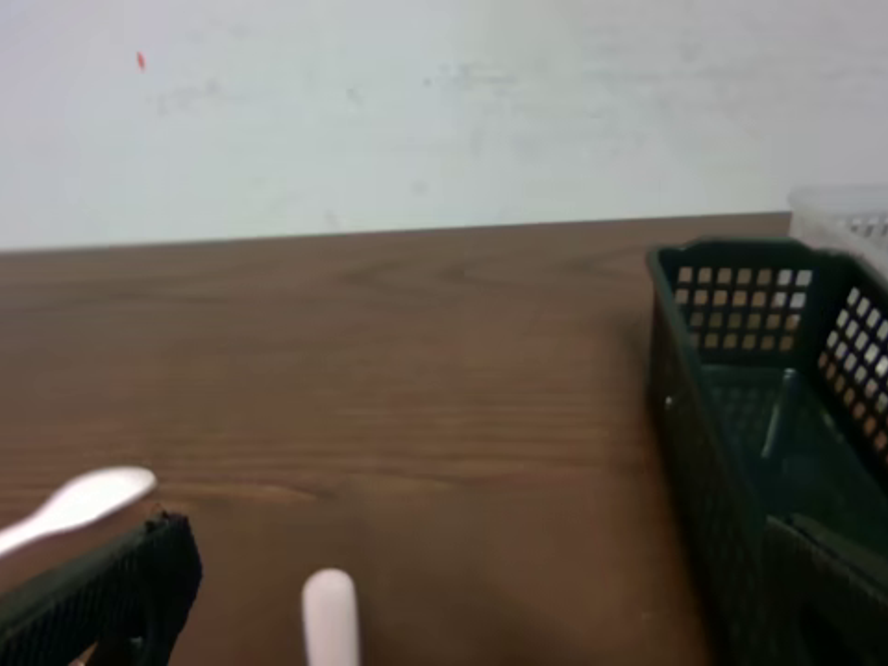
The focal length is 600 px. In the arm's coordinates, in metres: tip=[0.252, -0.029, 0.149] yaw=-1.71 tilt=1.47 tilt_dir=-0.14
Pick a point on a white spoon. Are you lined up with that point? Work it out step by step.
White spoon: pixel (97, 493)
Going straight down, the gripper lands: below the picture
Gap right in the picture ≈ -0.195 m
Gap up in the picture ≈ 0.158 m
Picture right, in the arm's axes = (cos(yaw), sin(yaw)) = (cos(-1.71), sin(-1.71)) = (-0.139, -0.990)
Picture up, in the arm's axes = (-sin(yaw), cos(yaw)) = (0.990, -0.139)
Move = gap right × picture right + gap up × picture up = -0.195 × (-0.139, -0.990) + 0.158 × (0.990, -0.139) = (0.184, 0.171) m
New position = tip + move = (0.252, -0.029) + (0.184, 0.171) = (0.436, 0.142) m
Length of the move = √(0.184² + 0.171²) = 0.251 m
Lined up (within 0.02 m)? 0.251 ≥ 0.02, so no
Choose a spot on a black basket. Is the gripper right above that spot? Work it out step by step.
Black basket: pixel (837, 422)
Going straight down, the gripper lands: below the picture
Gap right in the picture ≈ 0.218 m
Gap up in the picture ≈ 0.208 m
Picture right, in the arm's axes = (cos(yaw), sin(yaw)) = (cos(-1.71), sin(-1.71)) = (-0.139, -0.990)
Picture up, in the arm's axes = (-sin(yaw), cos(yaw)) = (0.990, -0.139)
Move = gap right × picture right + gap up × picture up = 0.218 × (-0.139, -0.990) + 0.208 × (0.990, -0.139) = (0.176, -0.245) m
New position = tip + move = (0.252, -0.029) + (0.176, -0.245) = (0.428, -0.274) m
Length of the move = √(0.176² + (-0.245)²) = 0.302 m
Lined up (within 0.02 m)? 0.302 ≥ 0.02, so no
